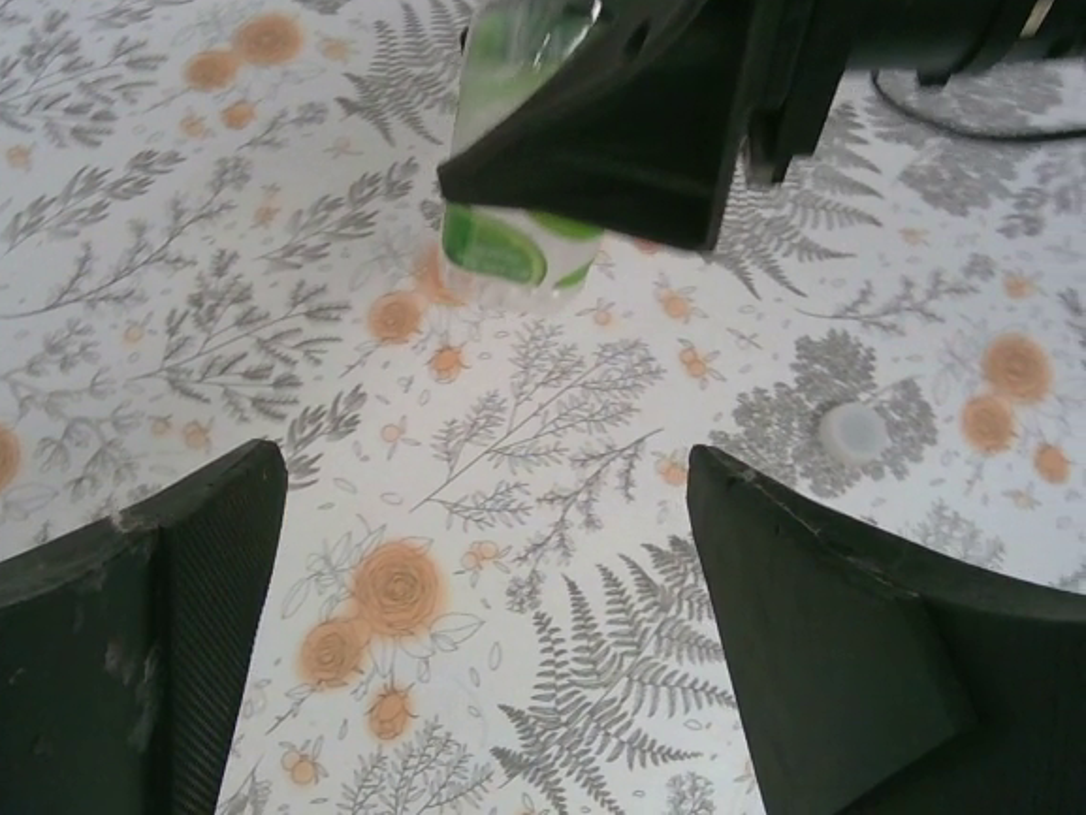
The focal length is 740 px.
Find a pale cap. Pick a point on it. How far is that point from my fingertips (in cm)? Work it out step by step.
Where the fingertips would meet: pixel (482, 458), depth ≈ 14.9 cm
Pale cap: pixel (851, 430), depth ≈ 38.5 cm
Ahead = object depth - fingertip depth = 38.5 - 14.9 = 23.6 cm
Right of the fingertips ≈ 19.6 cm
Down from the fingertips ≈ 1.6 cm
Straight-line distance = sqrt(ahead^2 + right^2 + down^2) = sqrt(23.6^2 + 19.6^2 + 1.6^2) = 30.7 cm
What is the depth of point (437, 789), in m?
0.34
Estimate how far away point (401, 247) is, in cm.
41.9
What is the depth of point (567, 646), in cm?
35.7
